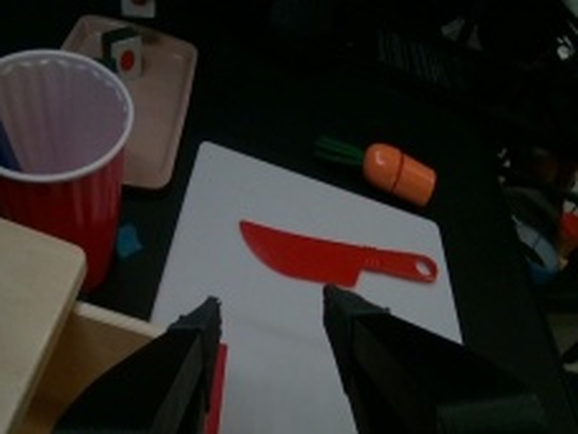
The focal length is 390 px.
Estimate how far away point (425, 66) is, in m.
0.55
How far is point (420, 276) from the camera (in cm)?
32.4
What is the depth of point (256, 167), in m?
0.35
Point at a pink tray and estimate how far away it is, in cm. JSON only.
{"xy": [162, 94], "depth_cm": 38.2}
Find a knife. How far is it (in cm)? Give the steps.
Location: (286, 253)
Endpoints: (249, 244), (432, 280)
Apparent size = √((432 − 249)² + (280 − 244)²) = 187 px
Real size ≈ 15.6 cm
Distance = focal length × real size ÷ apparent size = 390 × 15.6 ÷ 187 = 32.5 cm
